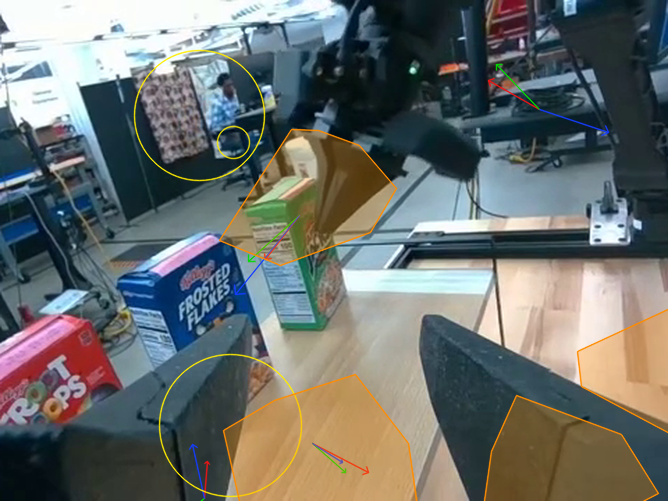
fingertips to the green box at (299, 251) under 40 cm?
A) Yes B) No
A) Yes
